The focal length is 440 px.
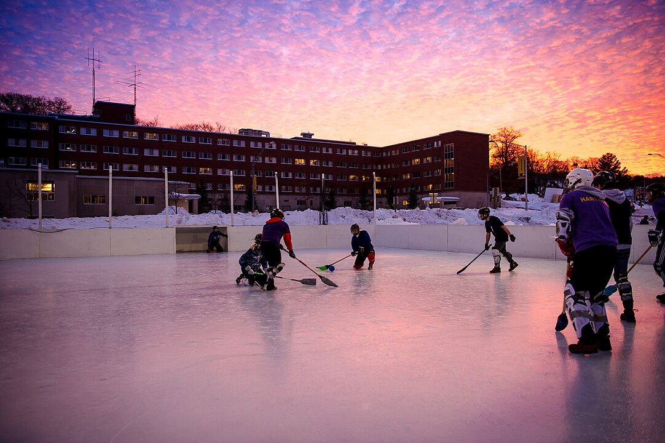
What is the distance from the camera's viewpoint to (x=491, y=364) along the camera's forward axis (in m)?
3.83

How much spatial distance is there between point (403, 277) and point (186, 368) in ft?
23.2

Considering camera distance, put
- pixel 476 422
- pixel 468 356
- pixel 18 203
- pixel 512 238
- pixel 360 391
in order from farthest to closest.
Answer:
pixel 18 203 > pixel 512 238 > pixel 468 356 > pixel 360 391 > pixel 476 422

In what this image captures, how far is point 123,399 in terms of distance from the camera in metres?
3.10

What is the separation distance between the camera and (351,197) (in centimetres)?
7369

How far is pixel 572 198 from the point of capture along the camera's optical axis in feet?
14.4

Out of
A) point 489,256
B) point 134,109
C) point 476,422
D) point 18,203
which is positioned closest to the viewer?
point 476,422

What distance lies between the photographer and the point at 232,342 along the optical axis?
4.62 m

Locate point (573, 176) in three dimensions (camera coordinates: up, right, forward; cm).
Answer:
(47, 255, 466)

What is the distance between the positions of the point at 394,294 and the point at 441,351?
11.5ft

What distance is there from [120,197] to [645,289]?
1433 inches

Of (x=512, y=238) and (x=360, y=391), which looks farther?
(x=512, y=238)

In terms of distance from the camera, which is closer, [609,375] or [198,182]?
[609,375]

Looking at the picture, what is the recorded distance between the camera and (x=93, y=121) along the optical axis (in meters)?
57.9

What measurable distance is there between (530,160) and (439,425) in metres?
85.3

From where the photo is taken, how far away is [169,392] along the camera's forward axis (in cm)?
322

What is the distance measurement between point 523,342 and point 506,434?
2212 millimetres

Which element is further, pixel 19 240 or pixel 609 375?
pixel 19 240

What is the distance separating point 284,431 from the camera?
102 inches

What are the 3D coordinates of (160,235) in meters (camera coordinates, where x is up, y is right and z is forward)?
(-0.58, -7.26, 18.58)

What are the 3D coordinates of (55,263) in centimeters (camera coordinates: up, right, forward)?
(-137, -918, 1453)

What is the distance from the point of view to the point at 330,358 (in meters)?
4.02

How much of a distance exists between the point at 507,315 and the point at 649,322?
165 cm
